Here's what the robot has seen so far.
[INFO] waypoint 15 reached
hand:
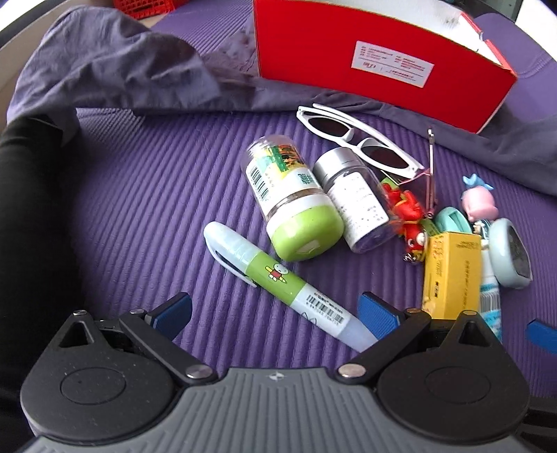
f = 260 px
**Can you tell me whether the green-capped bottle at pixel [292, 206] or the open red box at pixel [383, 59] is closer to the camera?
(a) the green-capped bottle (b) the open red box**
a

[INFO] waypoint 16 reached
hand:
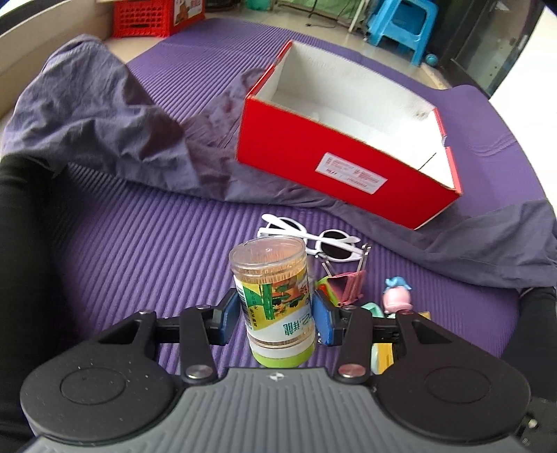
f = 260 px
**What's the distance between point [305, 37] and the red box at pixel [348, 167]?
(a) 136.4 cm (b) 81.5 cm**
b

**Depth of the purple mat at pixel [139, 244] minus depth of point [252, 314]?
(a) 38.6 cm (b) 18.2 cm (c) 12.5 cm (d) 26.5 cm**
c

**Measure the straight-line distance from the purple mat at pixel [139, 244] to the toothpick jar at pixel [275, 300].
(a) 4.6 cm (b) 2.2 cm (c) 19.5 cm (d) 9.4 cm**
c

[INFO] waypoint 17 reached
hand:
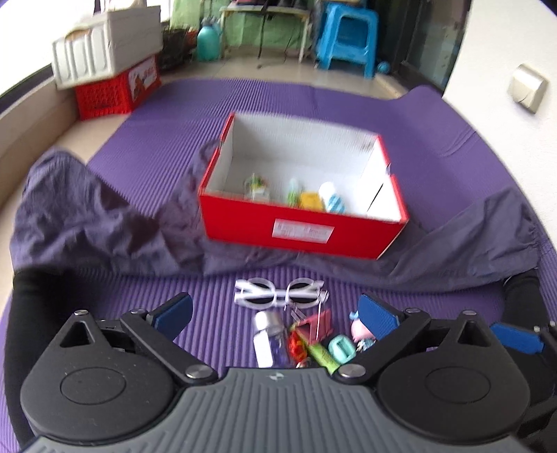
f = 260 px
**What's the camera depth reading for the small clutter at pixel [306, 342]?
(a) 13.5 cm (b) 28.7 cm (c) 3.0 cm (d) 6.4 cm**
b

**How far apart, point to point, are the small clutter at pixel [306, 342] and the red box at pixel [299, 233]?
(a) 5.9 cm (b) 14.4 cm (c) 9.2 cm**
b

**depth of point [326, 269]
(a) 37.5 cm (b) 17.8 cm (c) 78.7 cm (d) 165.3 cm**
a

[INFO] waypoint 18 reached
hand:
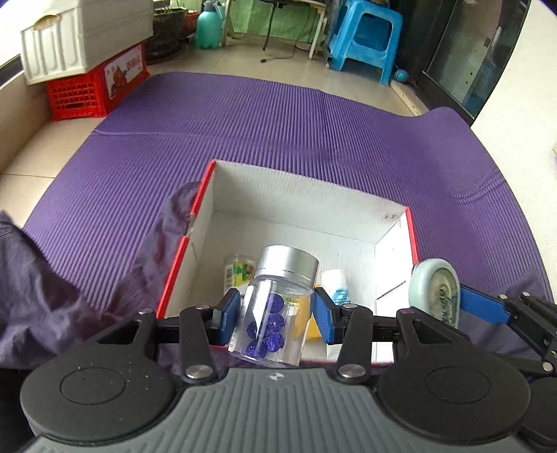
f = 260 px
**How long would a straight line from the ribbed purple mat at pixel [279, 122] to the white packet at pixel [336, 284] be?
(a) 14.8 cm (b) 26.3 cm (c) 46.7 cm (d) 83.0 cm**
c

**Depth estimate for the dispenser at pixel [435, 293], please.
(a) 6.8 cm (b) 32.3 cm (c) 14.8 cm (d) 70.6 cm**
c

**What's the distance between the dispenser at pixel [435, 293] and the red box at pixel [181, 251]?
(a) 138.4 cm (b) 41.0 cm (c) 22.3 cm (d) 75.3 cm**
c

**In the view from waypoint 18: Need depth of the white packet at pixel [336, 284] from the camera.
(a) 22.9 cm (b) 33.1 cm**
b

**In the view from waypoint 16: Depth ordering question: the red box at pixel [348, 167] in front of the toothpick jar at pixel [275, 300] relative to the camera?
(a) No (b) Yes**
a

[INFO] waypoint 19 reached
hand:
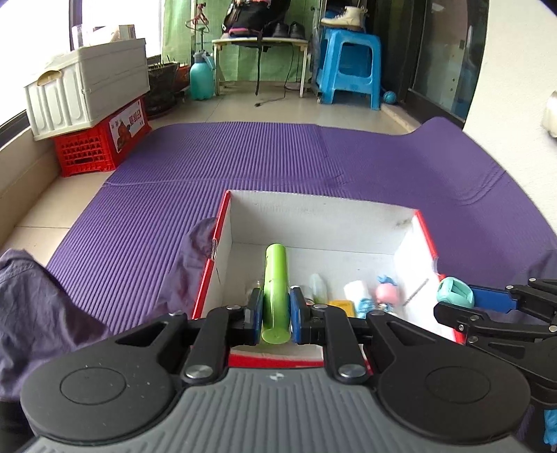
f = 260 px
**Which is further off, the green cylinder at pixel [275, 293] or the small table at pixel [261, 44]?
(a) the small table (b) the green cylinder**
a

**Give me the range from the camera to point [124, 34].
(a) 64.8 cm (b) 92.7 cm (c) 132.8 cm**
b

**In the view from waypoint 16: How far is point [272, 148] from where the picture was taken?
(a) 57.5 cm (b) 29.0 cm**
b

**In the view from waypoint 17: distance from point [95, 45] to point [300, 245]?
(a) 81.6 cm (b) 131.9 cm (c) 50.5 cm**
a

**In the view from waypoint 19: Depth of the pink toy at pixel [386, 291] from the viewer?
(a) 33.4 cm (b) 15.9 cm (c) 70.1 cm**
a

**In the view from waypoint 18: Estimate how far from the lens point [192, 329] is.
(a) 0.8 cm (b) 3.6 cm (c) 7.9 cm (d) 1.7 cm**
c

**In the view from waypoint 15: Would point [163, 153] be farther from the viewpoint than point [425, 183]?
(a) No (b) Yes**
b

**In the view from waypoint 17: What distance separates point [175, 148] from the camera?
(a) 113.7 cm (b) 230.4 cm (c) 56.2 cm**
c

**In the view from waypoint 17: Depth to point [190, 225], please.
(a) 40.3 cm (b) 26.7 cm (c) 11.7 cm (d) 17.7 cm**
a

